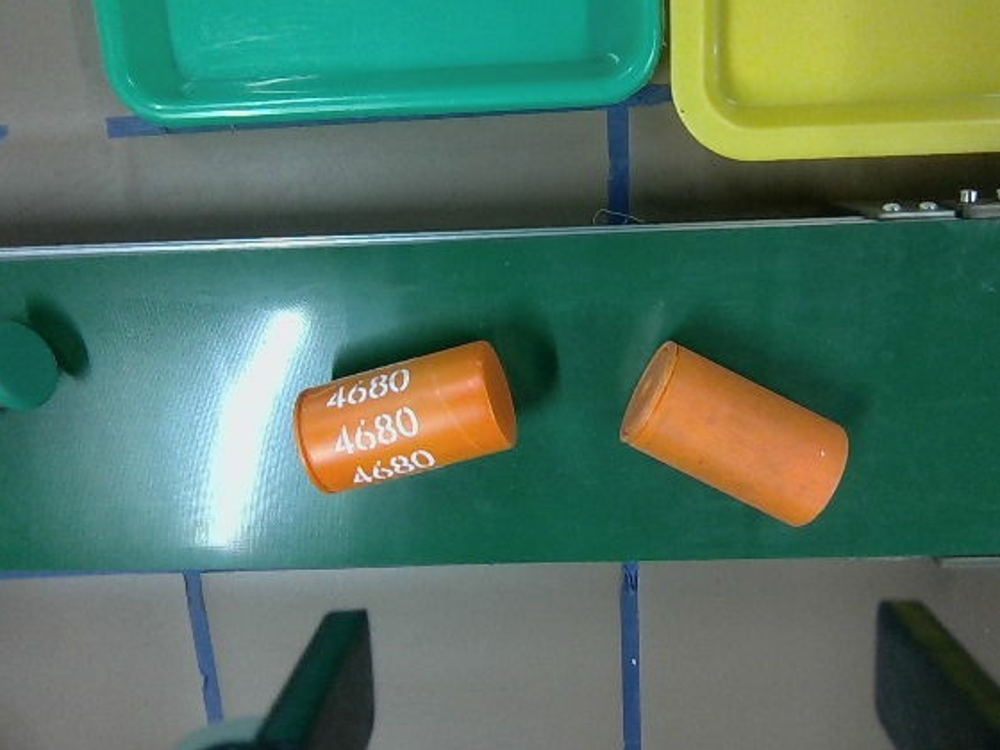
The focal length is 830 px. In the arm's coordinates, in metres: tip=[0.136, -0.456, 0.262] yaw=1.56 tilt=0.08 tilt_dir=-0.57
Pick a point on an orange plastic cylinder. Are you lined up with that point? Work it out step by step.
Orange plastic cylinder: pixel (718, 427)
Going straight down, the gripper lands at: (605, 376)
Offset right in the picture ≈ 0.043 m
Offset up in the picture ≈ -0.013 m
Picture right, in the arm's axes = (cos(yaw), sin(yaw)) = (cos(1.56), sin(1.56)) = (0.011, 1.000)
Picture up, in the arm's axes = (-sin(yaw), cos(yaw)) = (-1.000, 0.011)
Move = offset right · picture right + offset up · picture up = 0.043 · (0.011, 1.000) + (-0.013) · (-1.000, 0.011) = (0.013, 0.043) m
Target = tip + move = (0.136, -0.456) + (0.013, 0.043) = (0.149, -0.413) m
Distance to move = √(0.013² + 0.043²) = 0.045 m
Lined up (within 0.02 m)? 0.045 ≥ 0.02, so no
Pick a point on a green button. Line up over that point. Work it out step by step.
Green button: pixel (20, 365)
Going straight down, the gripper lands at: (605, 376)
Offset right in the picture ≈ -0.245 m
Offset up in the picture ≈ 0.012 m
Picture right, in the arm's axes = (cos(yaw), sin(yaw)) = (cos(1.56), sin(1.56)) = (0.011, 1.000)
Picture up, in the arm's axes = (-sin(yaw), cos(yaw)) = (-1.000, 0.011)
Move = offset right · picture right + offset up · picture up = -0.245 · (0.011, 1.000) + 0.012 · (-1.000, 0.011) = (-0.015, -0.245) m
Target = tip + move = (0.136, -0.456) + (-0.015, -0.245) = (0.121, -0.701) m
Distance to move = √((-0.015)² + (-0.245)²) = 0.245 m
Lined up already (within 0.02 m)? 0.245 ≥ 0.02, so no
